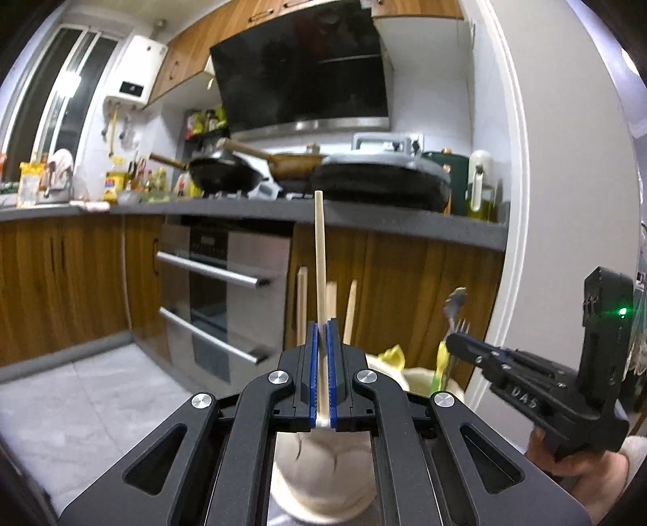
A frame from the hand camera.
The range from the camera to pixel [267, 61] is 84.1 cm.
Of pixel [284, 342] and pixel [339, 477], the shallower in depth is pixel [339, 477].
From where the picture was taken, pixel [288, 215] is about 51.4 cm away.
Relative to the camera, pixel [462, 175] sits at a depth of 66.5 cm.
